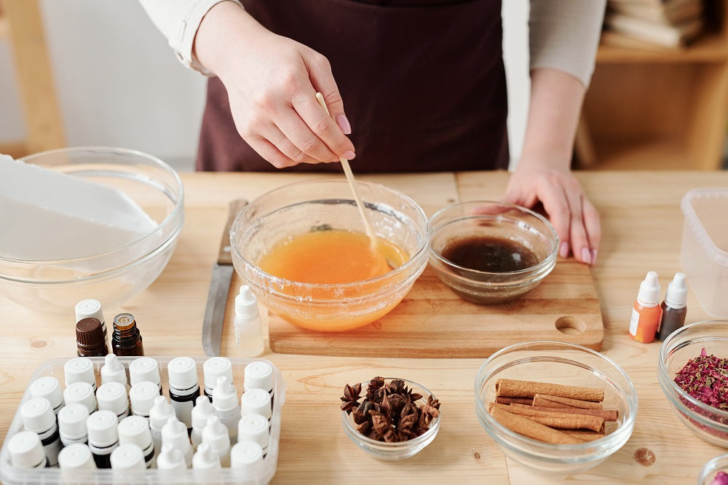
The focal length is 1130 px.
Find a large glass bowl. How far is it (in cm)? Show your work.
Location: (325, 215)
Opposite edges: (231, 247), (426, 252)
Span in pixels = sqrt((426 - 231)**2 + (252 - 247)**2) = 195 px
True span ~ 17.6 cm
Depth = focal length * true span / span in pixels = 1130 * 17.6 / 195 = 102.0 cm
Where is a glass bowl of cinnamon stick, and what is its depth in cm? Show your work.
Location: (555, 405)
Opposite edges: (475, 389), (633, 422)
Span in pixels = sqrt((633 - 475)**2 + (422 - 389)**2) = 161 px
True span ~ 12.3 cm
Depth = focal length * true span / span in pixels = 1130 * 12.3 / 161 = 86.3 cm
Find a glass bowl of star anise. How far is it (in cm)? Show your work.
Location: (390, 417)
Opposite edges: (341, 408), (439, 425)
Span in pixels = sqrt((439 - 341)**2 + (425 - 408)**2) = 99 px
True span ~ 7.3 cm
Depth = focal length * true span / span in pixels = 1130 * 7.3 / 99 = 83.3 cm
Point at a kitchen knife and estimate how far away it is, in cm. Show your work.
Location: (220, 288)
Opposite edges: (208, 355), (234, 200)
Span in pixels = sqrt((234 - 208)**2 + (355 - 200)**2) = 157 px
True span ~ 13.6 cm
Depth = focal length * true span / span in pixels = 1130 * 13.6 / 157 = 97.9 cm
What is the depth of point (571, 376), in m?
0.90
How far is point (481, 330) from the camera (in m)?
0.95
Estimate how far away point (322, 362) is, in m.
0.93
